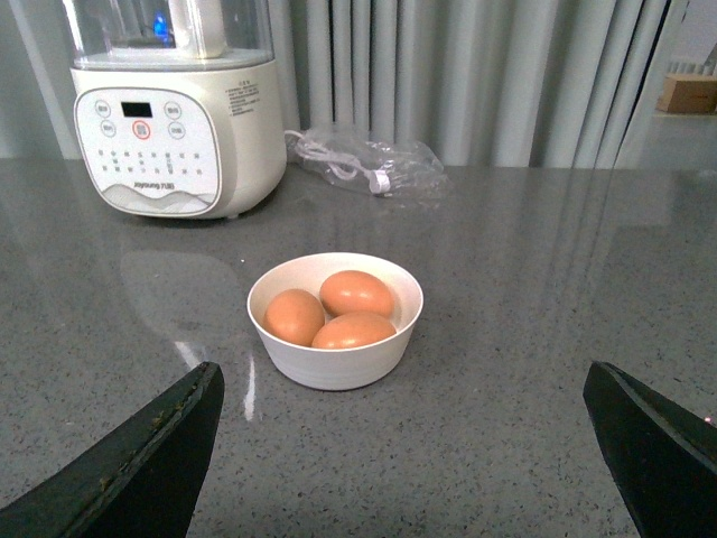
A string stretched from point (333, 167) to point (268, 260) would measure 9.8 inches.
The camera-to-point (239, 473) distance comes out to 9.5 inches.
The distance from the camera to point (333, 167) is 25.4 inches.
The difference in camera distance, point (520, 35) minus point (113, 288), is 9.1 inches.
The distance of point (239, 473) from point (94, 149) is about 15.2 inches.
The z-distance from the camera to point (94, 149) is 18.1 inches.
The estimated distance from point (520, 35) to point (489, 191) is 9.1 inches.
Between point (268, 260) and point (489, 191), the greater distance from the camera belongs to point (489, 191).
